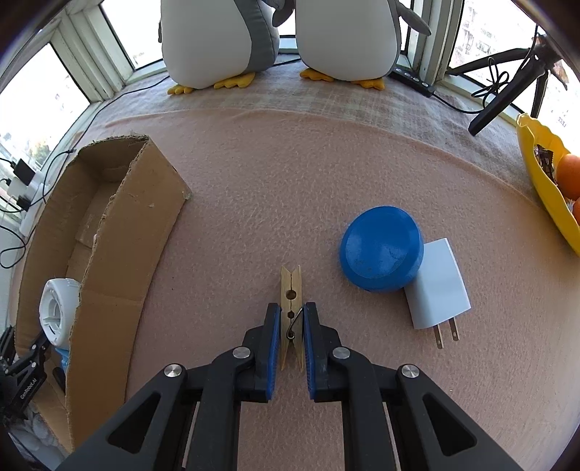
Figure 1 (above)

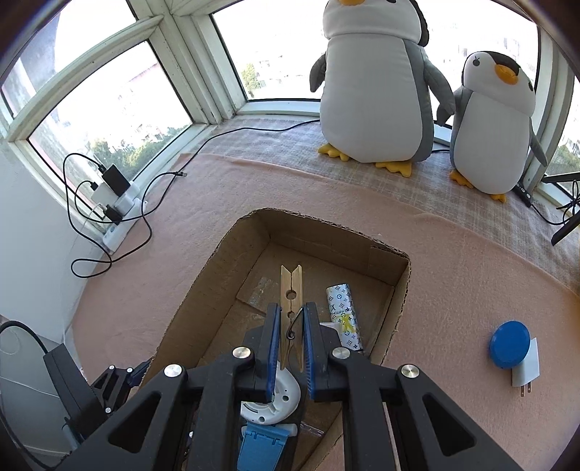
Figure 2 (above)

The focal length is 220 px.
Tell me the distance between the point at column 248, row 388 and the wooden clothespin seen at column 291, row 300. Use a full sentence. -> The actual distance between the point at column 248, row 388 and the wooden clothespin seen at column 291, row 300 is close to 2.5 inches.
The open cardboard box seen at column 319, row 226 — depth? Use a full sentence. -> The open cardboard box seen at column 319, row 226 lies at roughly 7.8 inches from the camera.
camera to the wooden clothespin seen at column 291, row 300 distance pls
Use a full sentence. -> The distance between the lens and the wooden clothespin seen at column 291, row 300 is 4.8 inches.
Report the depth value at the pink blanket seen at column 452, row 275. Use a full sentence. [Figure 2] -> The range from the camera to the pink blanket seen at column 452, row 275 is 7.8 inches.
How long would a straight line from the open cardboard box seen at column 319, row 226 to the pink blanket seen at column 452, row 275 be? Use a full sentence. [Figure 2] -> The pink blanket seen at column 452, row 275 lies at a distance from the open cardboard box seen at column 319, row 226 of about 6.3 inches.
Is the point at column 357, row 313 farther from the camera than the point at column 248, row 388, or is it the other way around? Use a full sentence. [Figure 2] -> Between the point at column 357, row 313 and the point at column 248, row 388, the more distant from the lens is the point at column 357, row 313.
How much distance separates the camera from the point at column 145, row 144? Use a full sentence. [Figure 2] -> From the lens, the point at column 145, row 144 is about 16.6 inches away.
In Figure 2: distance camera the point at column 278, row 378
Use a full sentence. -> The z-distance from the camera to the point at column 278, row 378 is 5.9 inches.
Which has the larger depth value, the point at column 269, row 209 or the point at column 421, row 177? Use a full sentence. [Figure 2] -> Of the point at column 269, row 209 and the point at column 421, row 177, the more remote from the camera is the point at column 421, row 177.
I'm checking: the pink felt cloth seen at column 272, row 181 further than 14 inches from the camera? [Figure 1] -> no
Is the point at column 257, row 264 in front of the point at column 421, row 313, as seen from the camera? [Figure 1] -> no
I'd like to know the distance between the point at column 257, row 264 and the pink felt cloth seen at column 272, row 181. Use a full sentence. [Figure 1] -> The estimated distance from the pink felt cloth seen at column 272, row 181 to the point at column 257, row 264 is 2.6 inches.
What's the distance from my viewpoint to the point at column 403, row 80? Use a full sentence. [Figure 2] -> The point at column 403, row 80 lies at roughly 7.2 inches from the camera.
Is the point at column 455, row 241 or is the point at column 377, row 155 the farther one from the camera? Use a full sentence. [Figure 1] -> Between the point at column 455, row 241 and the point at column 377, row 155, the more distant from the lens is the point at column 377, row 155.
